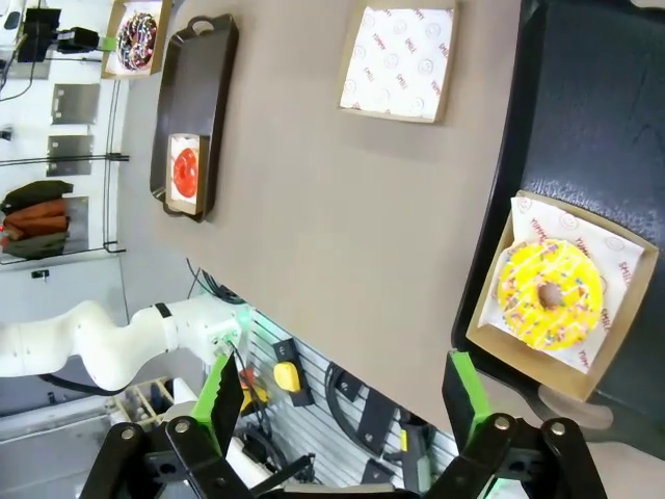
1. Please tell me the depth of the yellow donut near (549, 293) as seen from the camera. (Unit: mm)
273 mm
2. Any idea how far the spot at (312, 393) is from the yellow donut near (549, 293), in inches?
23.4 in
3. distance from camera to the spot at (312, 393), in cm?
76.2 cm
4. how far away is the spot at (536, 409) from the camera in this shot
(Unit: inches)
11.6 in
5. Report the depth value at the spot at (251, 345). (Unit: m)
0.883 m
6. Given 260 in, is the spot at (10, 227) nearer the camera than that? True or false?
true
